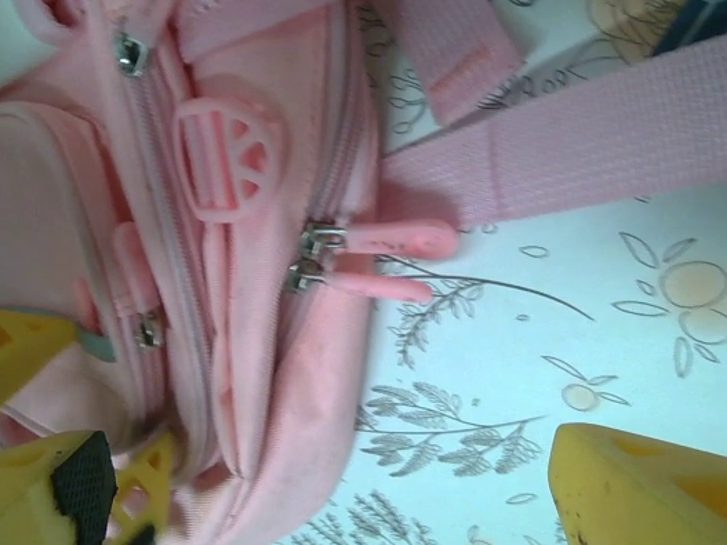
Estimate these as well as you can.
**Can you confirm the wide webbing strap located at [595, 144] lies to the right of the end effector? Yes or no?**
yes

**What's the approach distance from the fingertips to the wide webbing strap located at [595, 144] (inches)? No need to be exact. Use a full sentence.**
Ignoring sideways offset, the wide webbing strap located at [595, 144] is ahead of the fingertips along the gripper's pointing direction by 2 in.

